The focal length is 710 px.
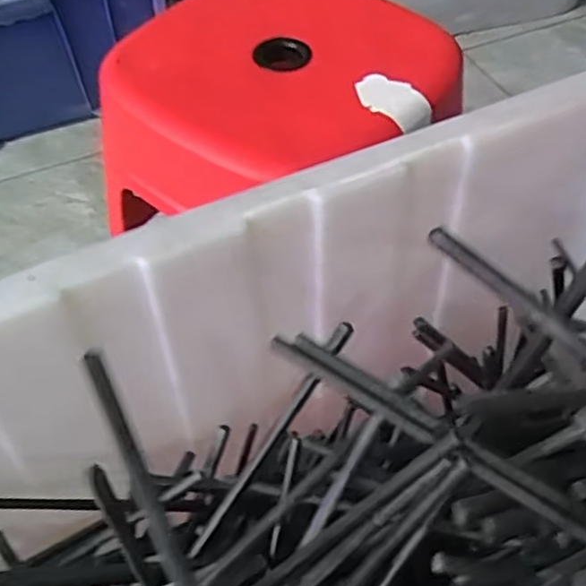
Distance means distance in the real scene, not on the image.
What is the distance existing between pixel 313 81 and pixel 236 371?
269 millimetres

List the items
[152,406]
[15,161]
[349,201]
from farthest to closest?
1. [15,161]
2. [152,406]
3. [349,201]

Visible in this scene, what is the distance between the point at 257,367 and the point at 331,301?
54mm

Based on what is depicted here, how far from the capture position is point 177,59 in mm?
549

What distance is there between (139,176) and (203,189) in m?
0.08

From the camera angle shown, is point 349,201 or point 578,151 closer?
point 349,201

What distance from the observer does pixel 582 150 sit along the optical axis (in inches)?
14.98

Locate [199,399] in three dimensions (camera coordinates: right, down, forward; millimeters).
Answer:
(-50, 56, 384)

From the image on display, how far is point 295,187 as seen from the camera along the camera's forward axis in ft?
1.05

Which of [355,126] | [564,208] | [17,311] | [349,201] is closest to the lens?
[17,311]

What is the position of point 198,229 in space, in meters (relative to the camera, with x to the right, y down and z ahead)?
(-0.041, -0.028, 0.307)

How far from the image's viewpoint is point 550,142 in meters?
0.37

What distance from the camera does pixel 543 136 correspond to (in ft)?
1.18

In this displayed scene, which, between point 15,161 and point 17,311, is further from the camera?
point 15,161

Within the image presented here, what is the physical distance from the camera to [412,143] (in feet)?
1.11

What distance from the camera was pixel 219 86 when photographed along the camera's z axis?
0.54m

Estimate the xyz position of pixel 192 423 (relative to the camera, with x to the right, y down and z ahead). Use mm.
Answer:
(-56, 71, 396)

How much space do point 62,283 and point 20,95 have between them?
0.73 meters

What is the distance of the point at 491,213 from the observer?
0.38m

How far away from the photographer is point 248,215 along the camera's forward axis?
311mm

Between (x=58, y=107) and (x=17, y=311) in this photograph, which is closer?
(x=17, y=311)

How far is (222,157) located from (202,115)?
44mm

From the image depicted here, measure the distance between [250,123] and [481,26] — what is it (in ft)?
2.51
